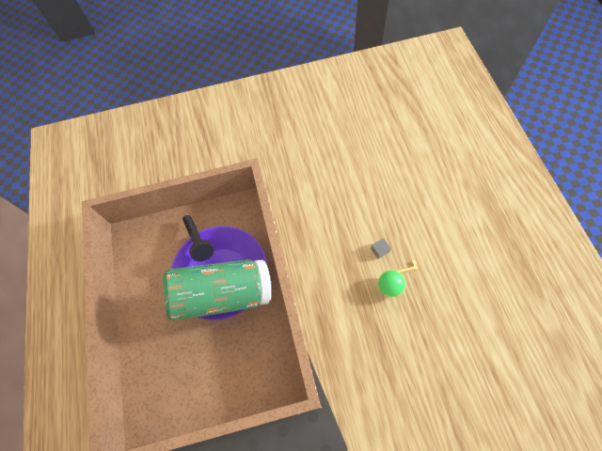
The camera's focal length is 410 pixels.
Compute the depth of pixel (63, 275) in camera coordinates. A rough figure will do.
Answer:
Approximately 28 inches.
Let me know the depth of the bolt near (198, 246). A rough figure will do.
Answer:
Approximately 25 inches.
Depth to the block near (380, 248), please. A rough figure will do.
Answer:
Approximately 27 inches.
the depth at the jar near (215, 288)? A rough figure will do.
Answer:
Approximately 22 inches.
